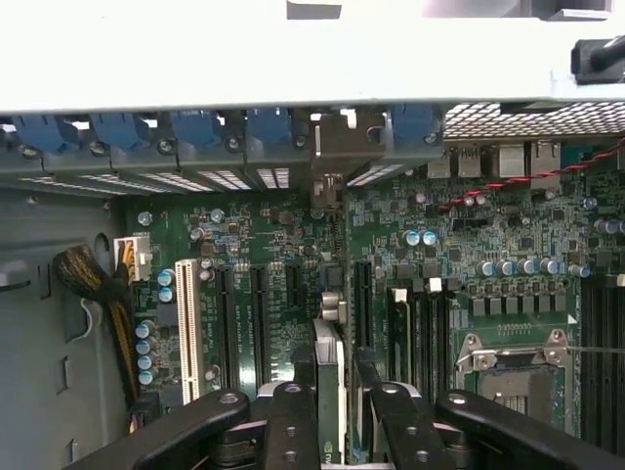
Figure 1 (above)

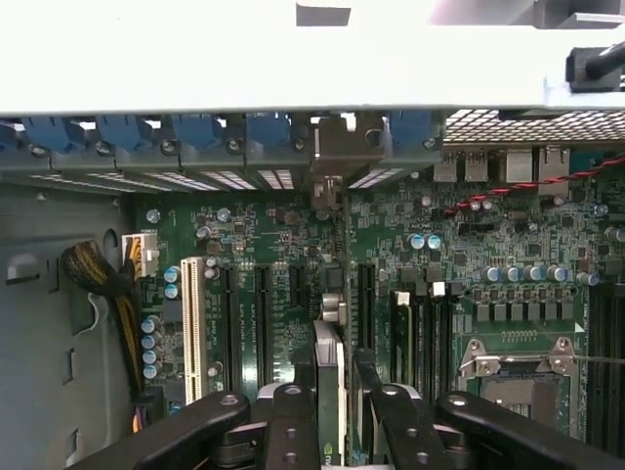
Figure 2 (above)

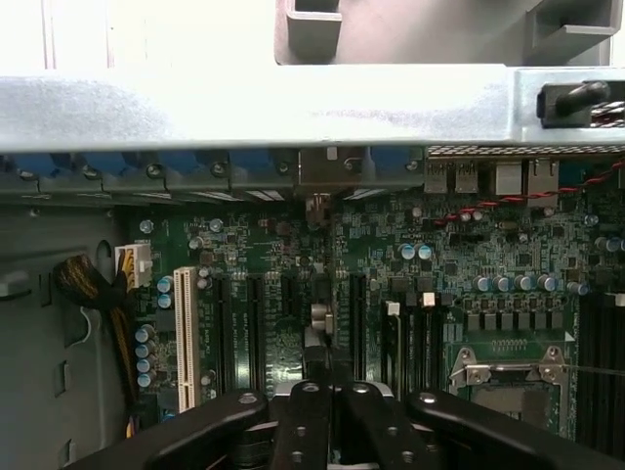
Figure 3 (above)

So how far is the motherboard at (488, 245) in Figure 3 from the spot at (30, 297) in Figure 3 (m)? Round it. Around 0.24 m, point to point.
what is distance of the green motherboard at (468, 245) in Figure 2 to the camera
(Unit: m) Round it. That's 0.23 m.
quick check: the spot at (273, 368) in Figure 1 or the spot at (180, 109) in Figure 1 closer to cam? Closer: the spot at (180, 109) in Figure 1
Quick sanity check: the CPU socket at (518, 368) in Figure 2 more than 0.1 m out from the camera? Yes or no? Yes.
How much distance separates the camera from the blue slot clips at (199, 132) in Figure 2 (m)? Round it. It's about 0.11 m away.
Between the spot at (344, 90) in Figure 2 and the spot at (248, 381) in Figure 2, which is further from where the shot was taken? I'd go with the spot at (248, 381) in Figure 2.
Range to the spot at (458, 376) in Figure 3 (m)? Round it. Close to 0.24 m.
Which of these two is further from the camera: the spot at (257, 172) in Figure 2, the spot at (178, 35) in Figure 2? the spot at (257, 172) in Figure 2
